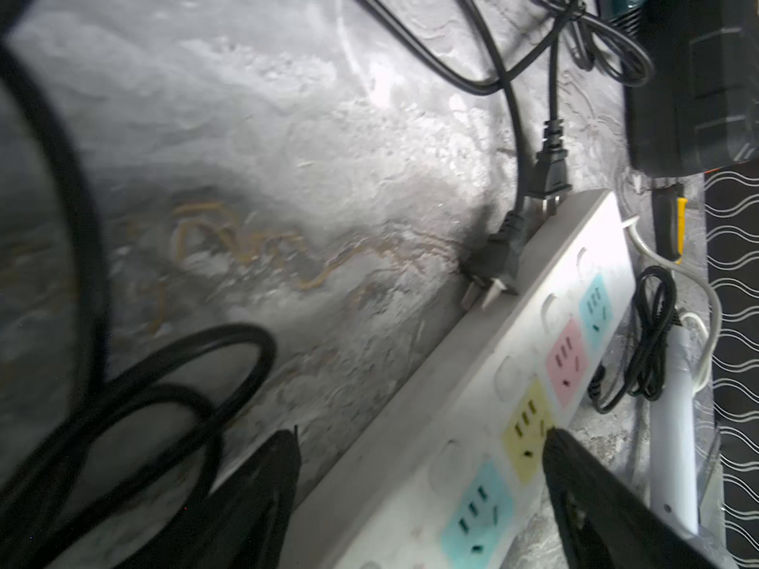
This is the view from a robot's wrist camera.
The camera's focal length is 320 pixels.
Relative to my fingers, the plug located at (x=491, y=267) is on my right.
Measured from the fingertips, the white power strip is 2.5 centimeters away.
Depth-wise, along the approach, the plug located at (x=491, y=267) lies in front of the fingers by 6.8 centimeters.
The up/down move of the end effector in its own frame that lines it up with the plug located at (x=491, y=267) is 2.3 centimeters up.
